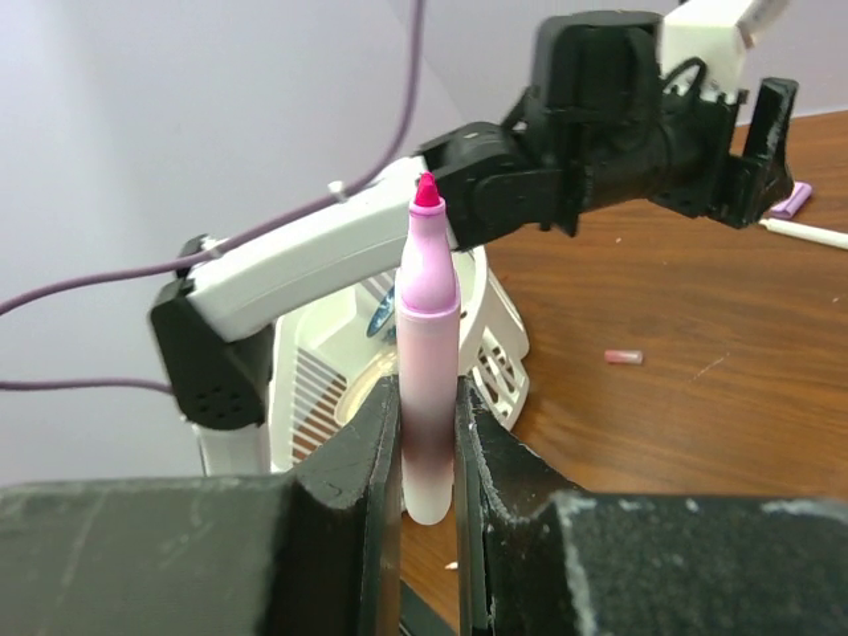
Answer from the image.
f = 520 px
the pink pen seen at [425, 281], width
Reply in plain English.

About 1.3 cm.

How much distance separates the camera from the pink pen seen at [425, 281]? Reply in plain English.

It's 10.4 cm away.

